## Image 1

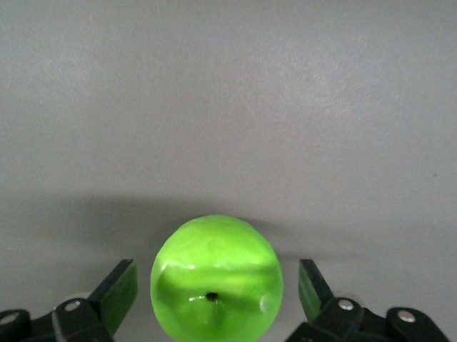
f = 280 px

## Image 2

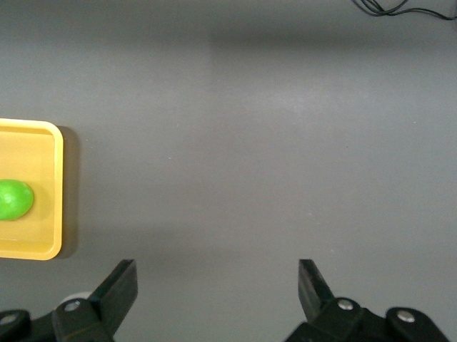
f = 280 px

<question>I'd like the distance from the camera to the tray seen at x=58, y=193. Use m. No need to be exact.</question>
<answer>0.52</answer>
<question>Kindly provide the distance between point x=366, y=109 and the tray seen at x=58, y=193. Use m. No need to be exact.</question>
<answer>0.61</answer>
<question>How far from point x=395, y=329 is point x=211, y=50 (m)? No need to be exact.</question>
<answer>0.52</answer>
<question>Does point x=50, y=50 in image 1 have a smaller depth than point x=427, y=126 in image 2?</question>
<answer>yes</answer>
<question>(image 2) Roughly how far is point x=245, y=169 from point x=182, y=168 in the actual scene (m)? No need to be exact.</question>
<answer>0.12</answer>
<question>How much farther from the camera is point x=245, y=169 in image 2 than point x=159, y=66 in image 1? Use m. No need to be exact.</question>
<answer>0.34</answer>
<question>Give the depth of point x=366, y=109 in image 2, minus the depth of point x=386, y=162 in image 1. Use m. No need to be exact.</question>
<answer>0.31</answer>
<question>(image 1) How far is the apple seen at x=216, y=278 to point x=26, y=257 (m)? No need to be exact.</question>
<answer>0.16</answer>
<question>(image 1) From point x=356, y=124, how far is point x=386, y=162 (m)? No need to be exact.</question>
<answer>0.04</answer>
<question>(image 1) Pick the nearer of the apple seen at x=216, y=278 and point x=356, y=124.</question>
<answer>apple seen at x=216, y=278</answer>
